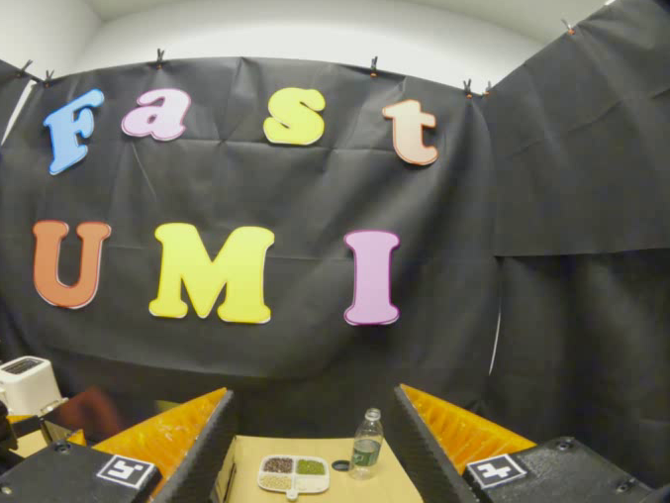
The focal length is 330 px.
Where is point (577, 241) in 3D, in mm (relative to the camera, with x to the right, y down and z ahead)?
(652, -40, 657)

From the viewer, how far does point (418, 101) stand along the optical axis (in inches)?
42.34

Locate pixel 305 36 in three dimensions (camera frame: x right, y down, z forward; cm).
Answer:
(-10.4, -108.9, 108.2)

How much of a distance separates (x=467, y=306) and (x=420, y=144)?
0.647m

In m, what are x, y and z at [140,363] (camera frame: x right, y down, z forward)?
(-0.558, 0.366, 0.729)

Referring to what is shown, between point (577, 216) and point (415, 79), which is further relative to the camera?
point (415, 79)

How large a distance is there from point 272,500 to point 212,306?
1.981 ft

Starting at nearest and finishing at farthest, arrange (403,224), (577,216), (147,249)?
1. (577,216)
2. (147,249)
3. (403,224)

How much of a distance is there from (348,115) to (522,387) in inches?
45.78

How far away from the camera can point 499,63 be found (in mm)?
1258

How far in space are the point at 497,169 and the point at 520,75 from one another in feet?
1.475

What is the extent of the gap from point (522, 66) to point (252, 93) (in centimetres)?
100.9

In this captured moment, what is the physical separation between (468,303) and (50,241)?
1.381 meters

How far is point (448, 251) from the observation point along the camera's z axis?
0.988 m

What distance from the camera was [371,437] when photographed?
0.550 metres

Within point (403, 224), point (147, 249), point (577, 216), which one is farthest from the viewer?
point (403, 224)

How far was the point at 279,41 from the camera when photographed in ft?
3.436

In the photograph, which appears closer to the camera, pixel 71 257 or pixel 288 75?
pixel 71 257

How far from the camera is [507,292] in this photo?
36.40 inches

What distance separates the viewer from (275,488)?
0.477 meters

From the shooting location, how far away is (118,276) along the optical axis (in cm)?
75.6

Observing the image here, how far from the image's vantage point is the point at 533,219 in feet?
2.730
